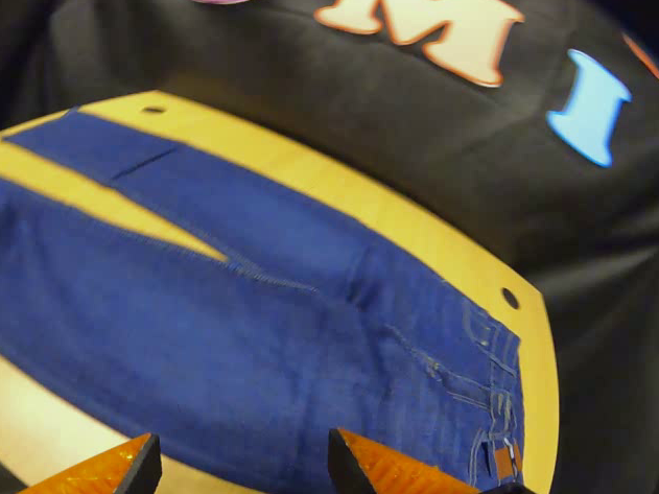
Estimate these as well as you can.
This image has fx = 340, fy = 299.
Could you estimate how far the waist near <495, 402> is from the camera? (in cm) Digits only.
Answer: 33.3
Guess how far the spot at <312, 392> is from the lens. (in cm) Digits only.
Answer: 24.8
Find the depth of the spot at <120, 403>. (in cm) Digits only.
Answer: 16.9
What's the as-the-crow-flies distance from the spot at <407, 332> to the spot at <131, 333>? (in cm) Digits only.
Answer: 27.9
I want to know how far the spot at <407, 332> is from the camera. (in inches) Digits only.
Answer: 13.9
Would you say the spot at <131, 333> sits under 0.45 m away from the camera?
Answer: yes
